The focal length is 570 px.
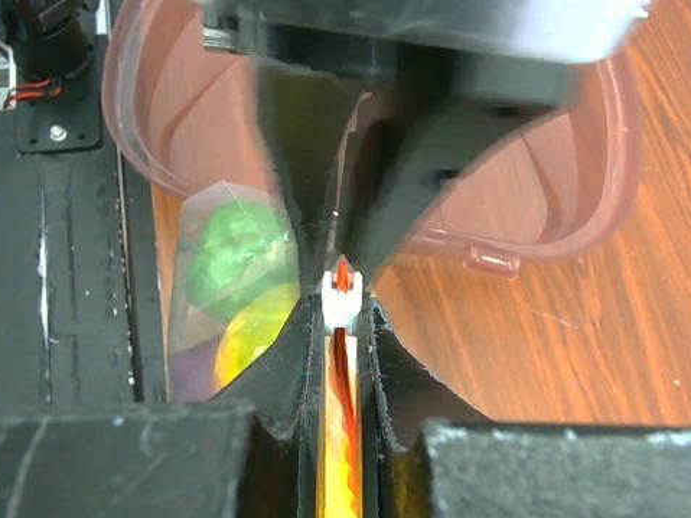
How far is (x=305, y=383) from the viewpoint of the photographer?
0.295 feet

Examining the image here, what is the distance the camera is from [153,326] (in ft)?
1.512

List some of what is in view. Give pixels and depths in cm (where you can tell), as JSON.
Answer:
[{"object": "orange-red zip strip", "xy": [346, 383]}, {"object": "white slider", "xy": [339, 300], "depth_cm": 13.6}]

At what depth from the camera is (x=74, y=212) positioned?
48.1cm

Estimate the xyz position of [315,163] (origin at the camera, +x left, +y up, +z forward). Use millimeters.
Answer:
(7, 22, 131)

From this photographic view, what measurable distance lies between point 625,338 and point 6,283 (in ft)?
1.739

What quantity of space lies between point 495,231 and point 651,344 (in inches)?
6.80

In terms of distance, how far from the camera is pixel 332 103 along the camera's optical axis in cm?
11.5

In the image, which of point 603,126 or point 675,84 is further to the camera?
point 675,84

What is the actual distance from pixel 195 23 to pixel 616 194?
40.2cm

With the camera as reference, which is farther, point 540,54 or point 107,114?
point 107,114

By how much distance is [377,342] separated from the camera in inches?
4.27

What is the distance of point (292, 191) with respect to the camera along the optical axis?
13.7 cm

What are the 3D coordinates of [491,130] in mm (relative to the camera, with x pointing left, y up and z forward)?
(-31, 28, 121)

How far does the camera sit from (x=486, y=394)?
1.565 feet

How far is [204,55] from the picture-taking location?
0.527 m

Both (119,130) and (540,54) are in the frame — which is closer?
(540,54)

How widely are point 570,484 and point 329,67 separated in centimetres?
9.0
